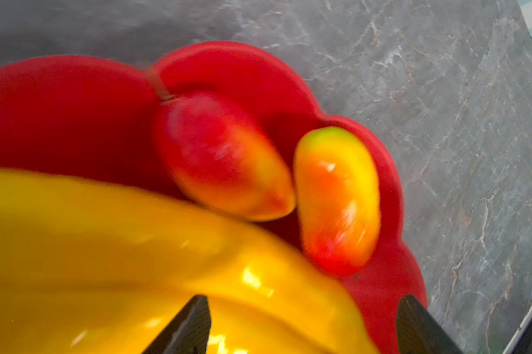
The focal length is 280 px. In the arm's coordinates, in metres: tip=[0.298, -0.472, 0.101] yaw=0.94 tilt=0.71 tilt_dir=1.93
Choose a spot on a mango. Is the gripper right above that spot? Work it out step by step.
Mango: at (336, 177)
Going straight down, the gripper lands at: (253, 274)
Gap right in the image ≈ 0.036 m
Gap up in the image ≈ 0.045 m
Image right, in the arm's axes = (cos(yaw), sin(yaw)) = (cos(0.94), sin(0.94)) = (0.590, 0.808)
Image up, in the arm's axes = (-sin(yaw), cos(yaw)) = (-0.808, 0.590)
Move = gap right · image right + gap up · image up = 0.036 · (0.590, 0.808) + 0.045 · (-0.808, 0.590) = (-0.015, 0.056) m
Goal = tip + move = (0.298, -0.472) + (-0.015, 0.056) = (0.283, -0.416) m
Distance to move = √((-0.015)² + 0.056²) = 0.058 m
Lined up (within 0.02 m)? 0.058 ≥ 0.02, so no
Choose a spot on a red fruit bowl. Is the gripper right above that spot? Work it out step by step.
Red fruit bowl: at (50, 114)
Going straight down, the gripper lands at: (253, 274)
Gap right in the image ≈ -0.084 m
Gap up in the image ≈ 0.067 m
Image right, in the arm's axes = (cos(yaw), sin(yaw)) = (cos(0.94), sin(0.94)) = (0.590, 0.808)
Image up, in the arm's axes = (-sin(yaw), cos(yaw)) = (-0.808, 0.590)
Move = gap right · image right + gap up · image up = -0.084 · (0.590, 0.808) + 0.067 · (-0.808, 0.590) = (-0.104, -0.028) m
Goal = tip + move = (0.298, -0.472) + (-0.104, -0.028) = (0.194, -0.500) m
Distance to move = √((-0.104)² + (-0.028)²) = 0.108 m
Lined up (within 0.02 m)? 0.108 ≥ 0.02, so no
